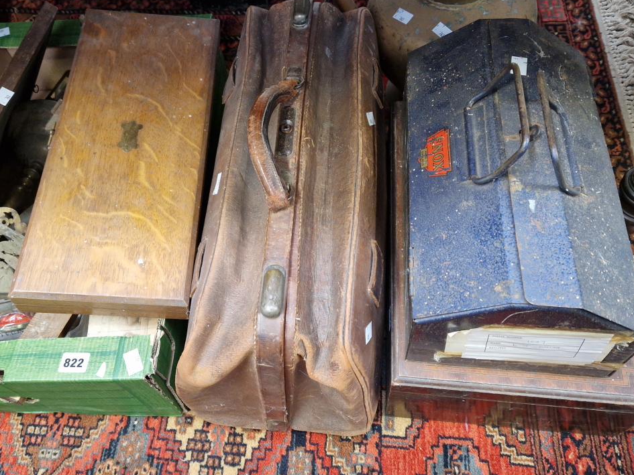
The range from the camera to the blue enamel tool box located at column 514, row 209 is 74.4 cm.
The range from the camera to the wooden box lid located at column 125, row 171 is 91.8 cm.
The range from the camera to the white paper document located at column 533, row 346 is 77.2 cm.
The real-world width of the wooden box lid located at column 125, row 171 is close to 18.9 cm.
